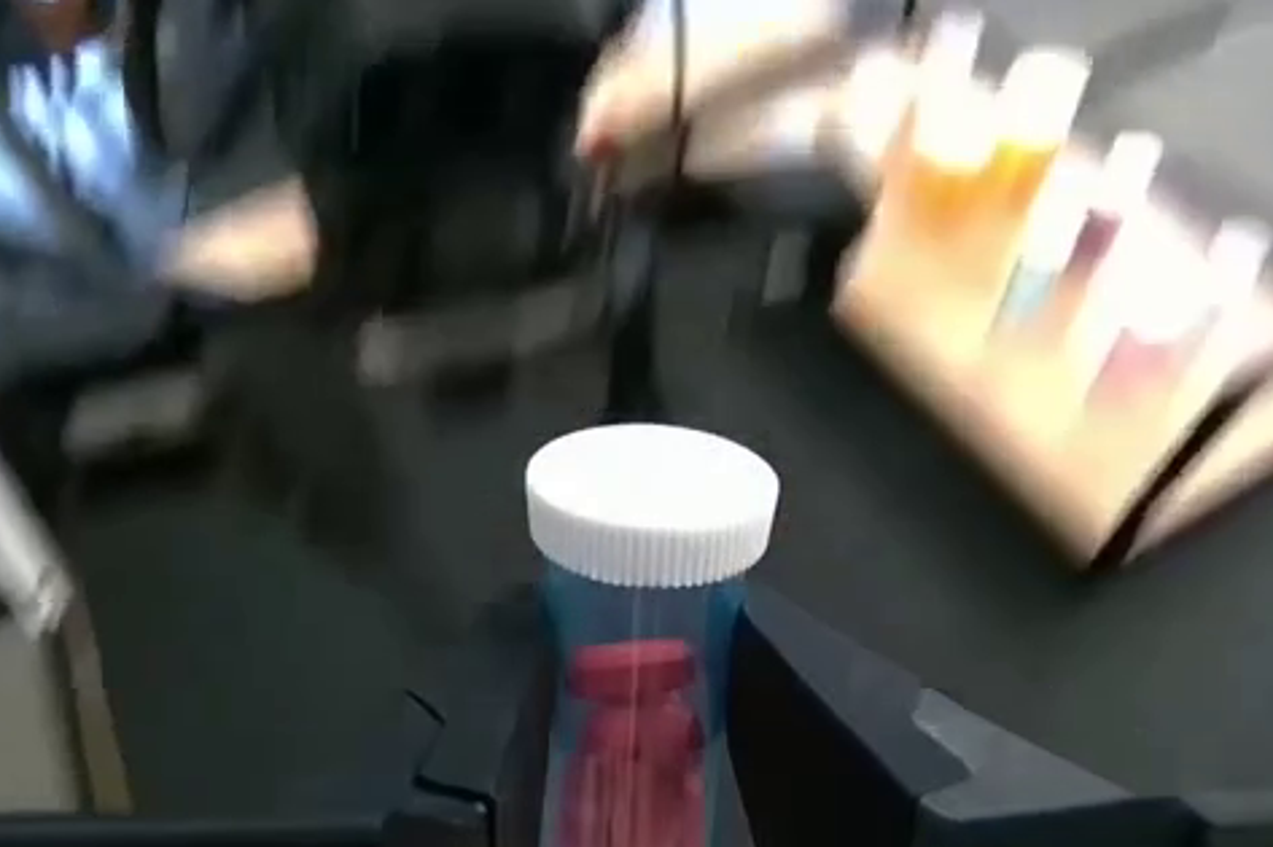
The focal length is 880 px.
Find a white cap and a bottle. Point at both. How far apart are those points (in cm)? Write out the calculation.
White cap: at (649, 496), depth ≈ 8.9 cm
Bottle: at (1045, 79), depth ≈ 53.5 cm
Difference in the image plane ≈ 37.7 cm
Depth difference = 53.5 - 8.9 = 44.6 cm
Straight-line distance = sqrt(difference in the image plane^2 + depth difference^2) = sqrt(37.7^2 + 44.6^2) = 58.4 cm
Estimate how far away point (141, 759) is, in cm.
48.6
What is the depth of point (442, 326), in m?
0.193
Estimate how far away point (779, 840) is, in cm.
8.5
